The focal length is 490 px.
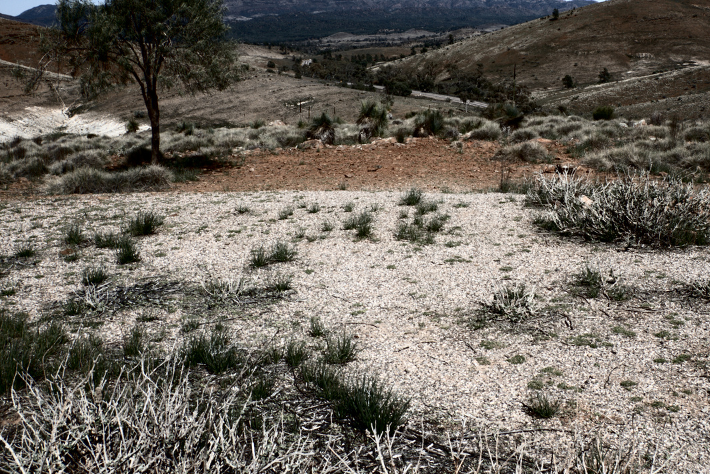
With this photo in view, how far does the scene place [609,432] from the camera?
328 cm

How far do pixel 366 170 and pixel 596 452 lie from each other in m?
11.0

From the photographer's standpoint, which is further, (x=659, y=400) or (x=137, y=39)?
(x=137, y=39)

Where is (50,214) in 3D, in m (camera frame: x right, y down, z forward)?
(-5.55, -0.48, 10.04)

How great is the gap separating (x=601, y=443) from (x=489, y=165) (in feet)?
36.8

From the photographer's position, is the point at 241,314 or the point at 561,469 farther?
the point at 241,314

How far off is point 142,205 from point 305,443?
29.1 ft

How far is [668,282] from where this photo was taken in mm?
5482

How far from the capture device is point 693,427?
10.6 feet

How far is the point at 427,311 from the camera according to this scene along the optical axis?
212 inches

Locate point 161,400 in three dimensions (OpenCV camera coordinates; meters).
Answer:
(-1.11, 0.94, 3.19)

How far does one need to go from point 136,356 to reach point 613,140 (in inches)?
605

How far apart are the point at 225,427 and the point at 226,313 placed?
2.57 metres

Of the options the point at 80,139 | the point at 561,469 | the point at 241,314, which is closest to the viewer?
the point at 561,469

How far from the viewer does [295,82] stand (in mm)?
37156

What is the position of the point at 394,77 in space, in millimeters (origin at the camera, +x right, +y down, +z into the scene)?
(4542, -18105, 53703)

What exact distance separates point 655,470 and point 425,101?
107 feet

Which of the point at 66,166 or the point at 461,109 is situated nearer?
the point at 66,166

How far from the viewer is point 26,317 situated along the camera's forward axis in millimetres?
5775

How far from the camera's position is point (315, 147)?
55.9 feet

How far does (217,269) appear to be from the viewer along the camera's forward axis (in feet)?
22.8

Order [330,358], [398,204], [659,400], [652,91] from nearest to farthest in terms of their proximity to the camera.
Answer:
[659,400] < [330,358] < [398,204] < [652,91]

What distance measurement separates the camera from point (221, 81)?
1694 cm
